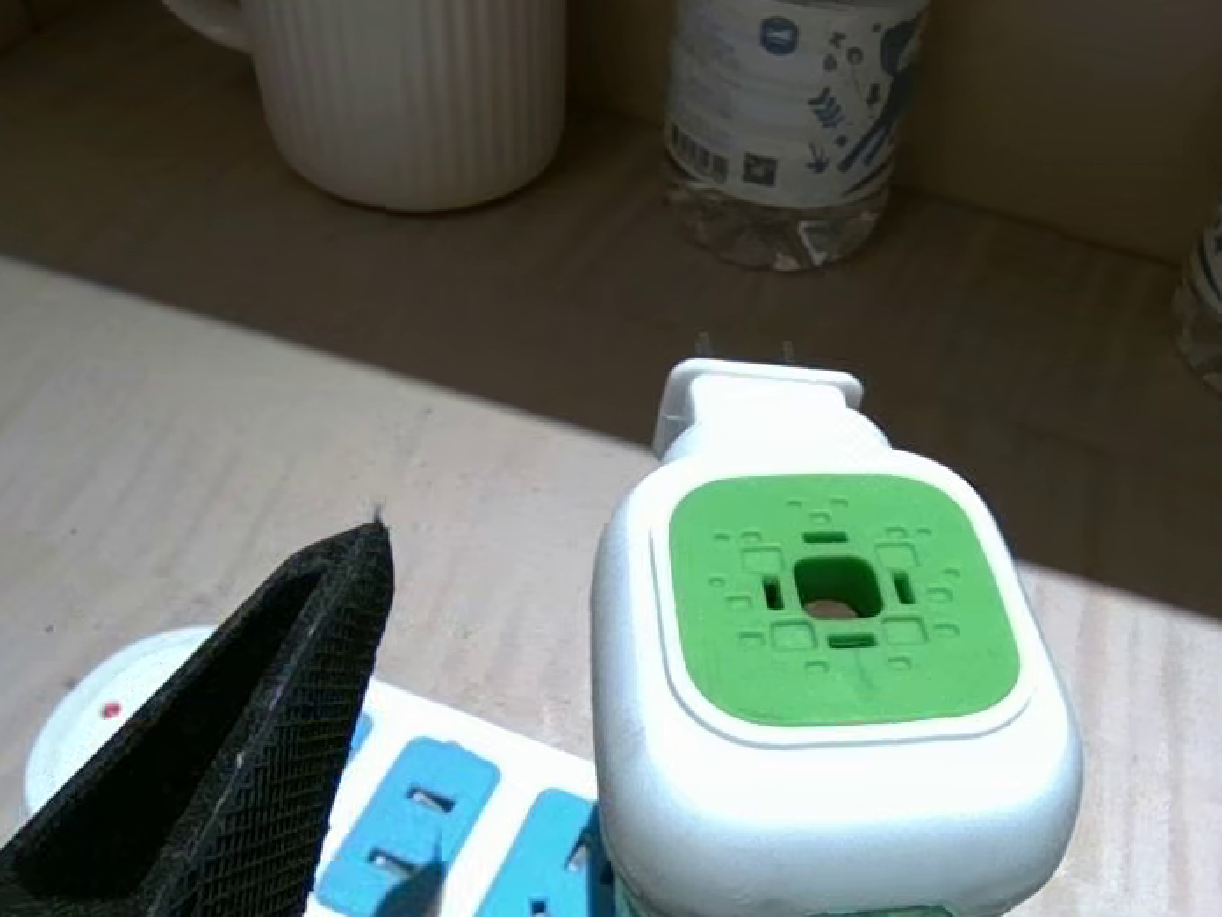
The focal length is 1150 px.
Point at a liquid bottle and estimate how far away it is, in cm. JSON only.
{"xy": [797, 34], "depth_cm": 28.0}
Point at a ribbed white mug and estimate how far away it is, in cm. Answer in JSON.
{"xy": [408, 51], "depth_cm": 30.1}
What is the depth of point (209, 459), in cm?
27.1
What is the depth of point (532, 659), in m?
0.24
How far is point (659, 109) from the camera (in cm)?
37.9
